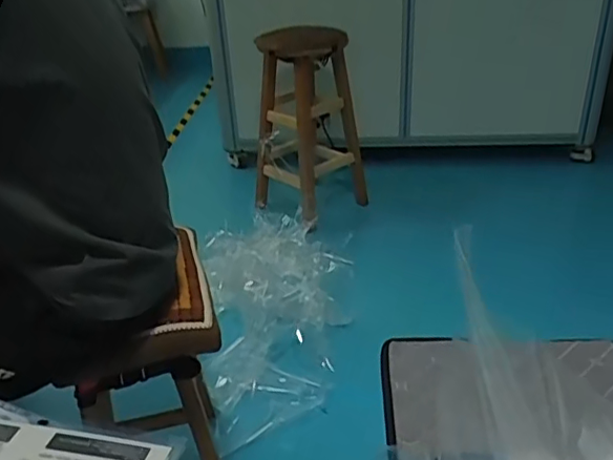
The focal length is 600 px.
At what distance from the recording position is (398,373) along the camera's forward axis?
32.26 inches

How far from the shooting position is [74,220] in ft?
2.44

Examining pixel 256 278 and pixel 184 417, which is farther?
pixel 256 278

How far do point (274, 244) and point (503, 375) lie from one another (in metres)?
1.13

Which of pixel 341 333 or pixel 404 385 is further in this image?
pixel 341 333

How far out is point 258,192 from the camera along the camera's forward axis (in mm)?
2201

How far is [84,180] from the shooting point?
28.60 inches

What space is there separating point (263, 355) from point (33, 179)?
0.93 metres

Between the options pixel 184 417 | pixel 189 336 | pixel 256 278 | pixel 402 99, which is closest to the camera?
pixel 189 336

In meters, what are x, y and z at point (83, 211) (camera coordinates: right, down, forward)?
(-0.277, -0.023, 0.745)

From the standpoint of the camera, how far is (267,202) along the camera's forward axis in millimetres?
2151

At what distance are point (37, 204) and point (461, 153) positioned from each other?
172.1 centimetres

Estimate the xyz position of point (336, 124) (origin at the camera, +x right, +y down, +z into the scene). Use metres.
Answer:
(0.105, -0.369, 2.100)

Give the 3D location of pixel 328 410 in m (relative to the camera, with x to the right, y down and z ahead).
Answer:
(0.050, 0.417, 1.390)

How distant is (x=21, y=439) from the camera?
57.3 centimetres

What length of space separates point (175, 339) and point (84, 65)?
1.395 feet

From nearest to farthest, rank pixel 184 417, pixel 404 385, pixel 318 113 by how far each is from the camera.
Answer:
1. pixel 404 385
2. pixel 184 417
3. pixel 318 113

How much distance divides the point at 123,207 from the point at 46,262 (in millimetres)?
114

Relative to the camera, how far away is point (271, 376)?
1.47 metres

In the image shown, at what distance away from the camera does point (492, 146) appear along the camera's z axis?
2.15 metres

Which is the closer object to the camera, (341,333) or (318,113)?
(341,333)

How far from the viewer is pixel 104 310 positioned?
0.80m

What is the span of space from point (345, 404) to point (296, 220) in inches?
27.02
